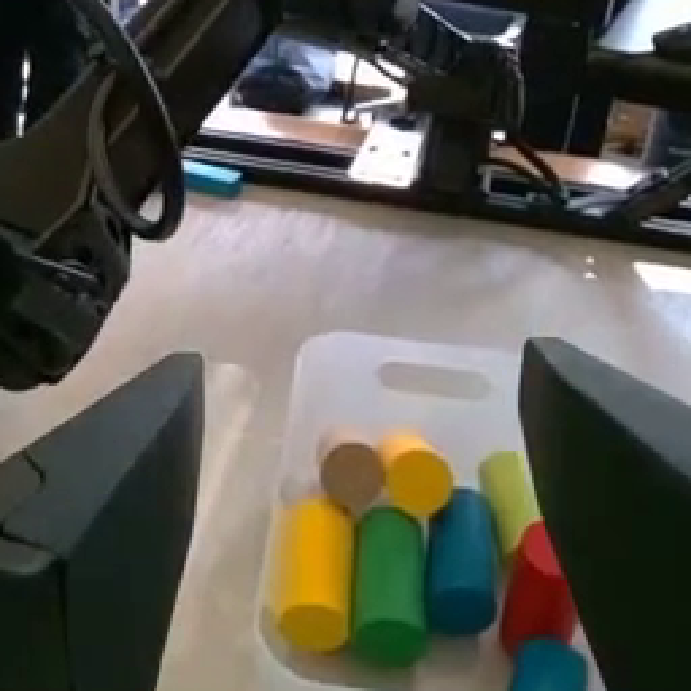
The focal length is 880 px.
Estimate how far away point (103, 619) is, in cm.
6.5
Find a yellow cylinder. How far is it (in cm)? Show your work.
Location: (317, 543)
Endpoints: (309, 648), (317, 497)
Size in pixels = sqrt((317 - 309)^2 + (648 - 497)^2) = 151 px
Actual size: about 6.4 cm
Depth = focal length * actual size / size in pixels = 880 * 6.4 / 151 = 37.3 cm
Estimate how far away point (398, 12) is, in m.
0.435
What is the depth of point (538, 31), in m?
0.973
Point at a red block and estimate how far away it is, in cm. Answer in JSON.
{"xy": [541, 616], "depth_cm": 34.2}
